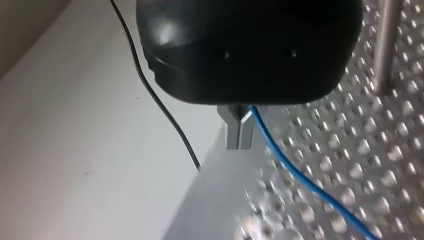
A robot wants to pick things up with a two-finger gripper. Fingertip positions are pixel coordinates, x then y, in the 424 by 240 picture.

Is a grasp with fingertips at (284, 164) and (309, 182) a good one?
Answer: No

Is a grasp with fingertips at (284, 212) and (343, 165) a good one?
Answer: Yes

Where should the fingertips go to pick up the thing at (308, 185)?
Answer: [[277, 188], [316, 159]]

